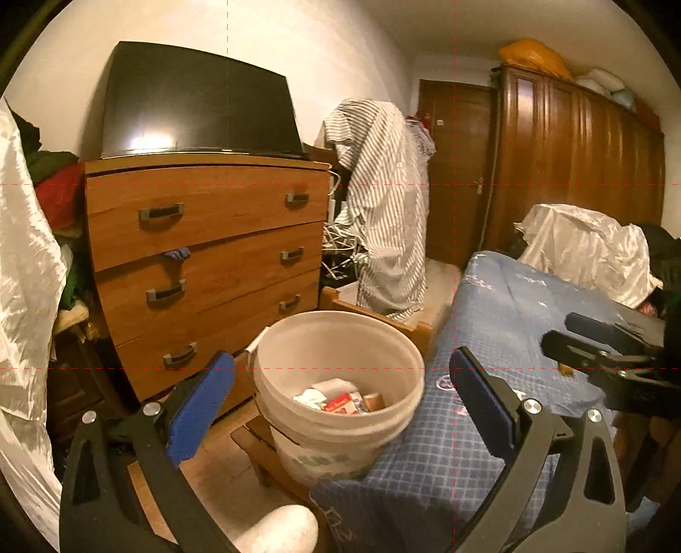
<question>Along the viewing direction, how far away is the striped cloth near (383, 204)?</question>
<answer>About 1.345 metres.</answer>
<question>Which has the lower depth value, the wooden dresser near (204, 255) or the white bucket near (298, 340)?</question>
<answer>Should be the white bucket.</answer>
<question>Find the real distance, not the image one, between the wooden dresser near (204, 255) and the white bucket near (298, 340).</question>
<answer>Just about 0.316 metres.</answer>
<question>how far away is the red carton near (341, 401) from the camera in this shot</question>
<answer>It's about 0.409 metres away.</answer>
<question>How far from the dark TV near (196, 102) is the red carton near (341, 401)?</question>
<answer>It comes to 0.915 metres.</answer>
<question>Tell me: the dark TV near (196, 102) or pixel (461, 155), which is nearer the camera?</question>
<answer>The dark TV near (196, 102) is nearer the lens.</answer>
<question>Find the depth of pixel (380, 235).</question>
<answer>1.347 metres, roughly.</answer>
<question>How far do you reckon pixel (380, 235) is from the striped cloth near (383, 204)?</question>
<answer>That's roughly 0.168 metres.</answer>
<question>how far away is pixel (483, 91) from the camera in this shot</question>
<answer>I'd say 1.877 metres.</answer>
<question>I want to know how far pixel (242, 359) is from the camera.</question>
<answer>Estimated at 0.734 metres.</answer>
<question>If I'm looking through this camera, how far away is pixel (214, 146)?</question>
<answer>About 0.656 metres.</answer>
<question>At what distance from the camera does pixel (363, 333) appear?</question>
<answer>Maybe 0.449 metres.</answer>
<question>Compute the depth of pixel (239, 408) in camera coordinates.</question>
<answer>0.769 metres.</answer>
